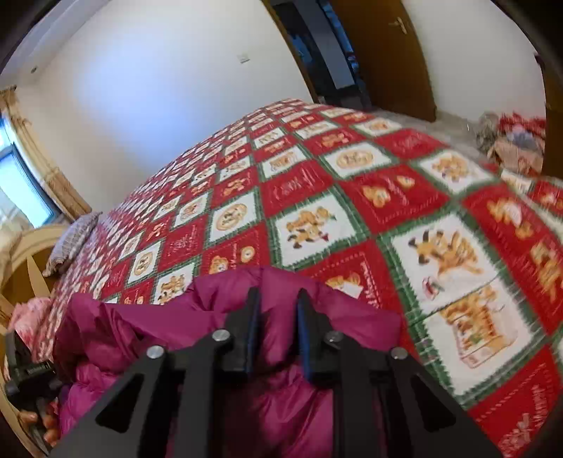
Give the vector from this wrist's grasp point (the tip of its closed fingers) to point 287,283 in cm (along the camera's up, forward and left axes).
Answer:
(1.0, 0.2, -0.6)

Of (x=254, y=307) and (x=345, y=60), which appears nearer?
(x=254, y=307)

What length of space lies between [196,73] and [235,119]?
0.629 meters

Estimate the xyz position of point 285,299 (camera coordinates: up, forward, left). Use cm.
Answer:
(-3.4, 12.0, -0.5)

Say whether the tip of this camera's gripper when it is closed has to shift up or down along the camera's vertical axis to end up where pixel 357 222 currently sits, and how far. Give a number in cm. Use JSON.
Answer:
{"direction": "up", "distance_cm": 5.3}

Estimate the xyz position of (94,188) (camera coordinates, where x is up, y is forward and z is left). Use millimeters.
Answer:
(548, 1650, 1945)

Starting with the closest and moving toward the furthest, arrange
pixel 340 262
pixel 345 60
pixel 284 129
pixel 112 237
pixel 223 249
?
pixel 340 262 < pixel 223 249 < pixel 284 129 < pixel 112 237 < pixel 345 60

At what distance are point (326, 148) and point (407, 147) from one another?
0.134 metres

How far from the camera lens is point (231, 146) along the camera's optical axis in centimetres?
60.9

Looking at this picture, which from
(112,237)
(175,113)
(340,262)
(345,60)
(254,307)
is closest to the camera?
(254,307)

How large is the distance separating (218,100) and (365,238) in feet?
6.686

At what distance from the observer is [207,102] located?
1625 millimetres

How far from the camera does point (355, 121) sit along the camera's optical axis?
37.5cm

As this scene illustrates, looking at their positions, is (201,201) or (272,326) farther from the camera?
(201,201)

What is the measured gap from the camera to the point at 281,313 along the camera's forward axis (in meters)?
0.112

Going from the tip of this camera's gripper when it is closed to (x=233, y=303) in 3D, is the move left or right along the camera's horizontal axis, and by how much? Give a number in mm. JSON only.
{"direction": "left", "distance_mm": 30}

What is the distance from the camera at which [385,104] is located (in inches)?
73.12

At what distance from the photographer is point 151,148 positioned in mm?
1711

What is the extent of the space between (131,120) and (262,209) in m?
2.120

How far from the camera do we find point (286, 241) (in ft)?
0.725

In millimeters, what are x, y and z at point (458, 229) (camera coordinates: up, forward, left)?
(9, 134, -153)

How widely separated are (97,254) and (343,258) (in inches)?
33.12

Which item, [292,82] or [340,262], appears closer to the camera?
[340,262]

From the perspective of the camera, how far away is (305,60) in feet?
8.588

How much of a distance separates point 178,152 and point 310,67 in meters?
2.666

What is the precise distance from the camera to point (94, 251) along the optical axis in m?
0.681

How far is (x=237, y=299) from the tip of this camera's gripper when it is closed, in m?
0.029
